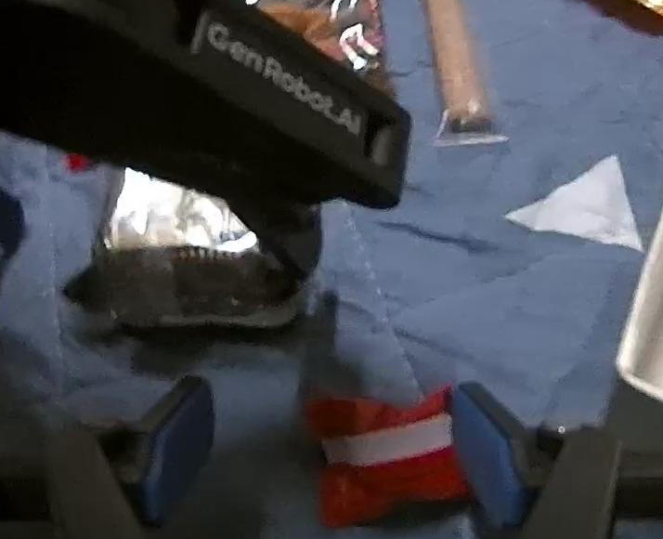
In this image, the depth of point (x=287, y=261) is roughly 6.7 inches.
In this image, the depth of point (x=617, y=133) is roughly 8.8 inches.
In this image, the depth of point (x=520, y=34) is roughly 10.3 inches.
In this image, the depth of point (x=616, y=52) is roughly 9.7 inches.
In this image, the depth of point (x=365, y=254) is roughly 8.6 inches.
In this image, the depth of point (x=179, y=11) is roughly 4.0 inches.
The depth of point (x=383, y=449) is 6.8 inches.
